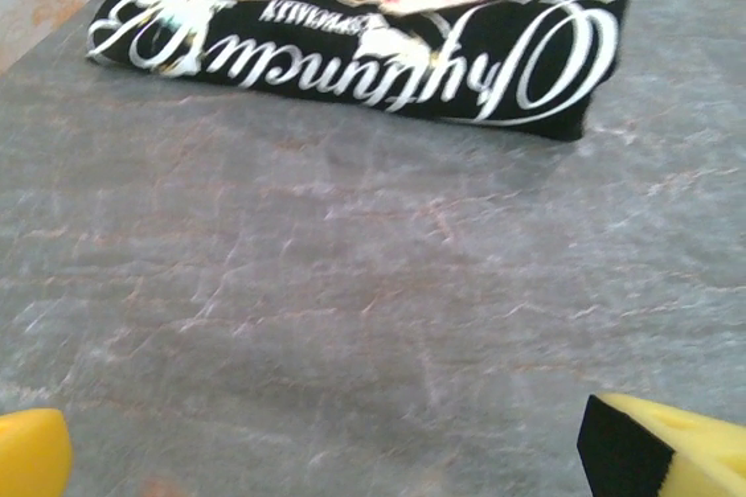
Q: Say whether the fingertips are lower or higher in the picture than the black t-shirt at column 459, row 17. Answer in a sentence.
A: In the picture, the fingertips appear lower than the black t-shirt at column 459, row 17.
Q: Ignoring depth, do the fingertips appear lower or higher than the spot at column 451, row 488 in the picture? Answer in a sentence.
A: The fingertips are higher in the picture.
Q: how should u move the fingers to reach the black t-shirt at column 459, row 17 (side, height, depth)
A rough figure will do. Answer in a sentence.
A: Shift 6 cm right, 6 cm up and 17 cm forward.
